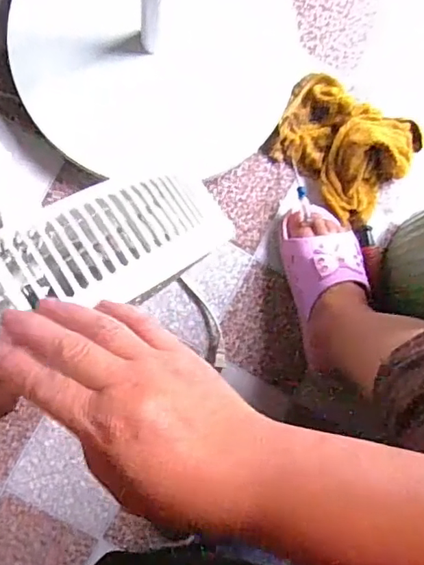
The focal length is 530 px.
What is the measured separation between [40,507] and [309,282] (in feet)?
1.489

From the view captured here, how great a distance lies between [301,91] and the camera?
0.738 m

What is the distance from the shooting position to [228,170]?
28.73 inches

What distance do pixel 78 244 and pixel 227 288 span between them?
15.71 inches

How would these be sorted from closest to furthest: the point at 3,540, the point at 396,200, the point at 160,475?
the point at 160,475 → the point at 3,540 → the point at 396,200

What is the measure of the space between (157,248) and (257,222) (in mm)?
397

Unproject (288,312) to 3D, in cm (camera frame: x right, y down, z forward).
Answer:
(10.4, 4.2, 72.1)

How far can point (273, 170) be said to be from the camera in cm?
73.3

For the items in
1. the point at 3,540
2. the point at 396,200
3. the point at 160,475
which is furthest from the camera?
the point at 396,200

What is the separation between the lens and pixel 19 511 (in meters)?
0.658

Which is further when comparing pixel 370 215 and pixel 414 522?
pixel 370 215

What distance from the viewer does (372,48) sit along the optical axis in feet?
2.491

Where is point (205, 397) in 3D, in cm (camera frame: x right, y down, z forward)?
(-0.3, 5.8, 26.2)

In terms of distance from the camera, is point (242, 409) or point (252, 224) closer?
point (242, 409)

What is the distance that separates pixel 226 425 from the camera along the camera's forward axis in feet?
0.843

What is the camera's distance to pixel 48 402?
0.840ft

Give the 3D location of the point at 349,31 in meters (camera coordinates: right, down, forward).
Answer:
(0.187, -0.342, 0.763)

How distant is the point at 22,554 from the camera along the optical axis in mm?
653

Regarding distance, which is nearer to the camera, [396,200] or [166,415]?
[166,415]

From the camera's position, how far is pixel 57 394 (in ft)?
0.844

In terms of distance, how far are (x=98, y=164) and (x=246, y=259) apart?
23.3cm

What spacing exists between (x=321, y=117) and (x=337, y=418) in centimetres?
40.1

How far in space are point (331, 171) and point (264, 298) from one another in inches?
7.43
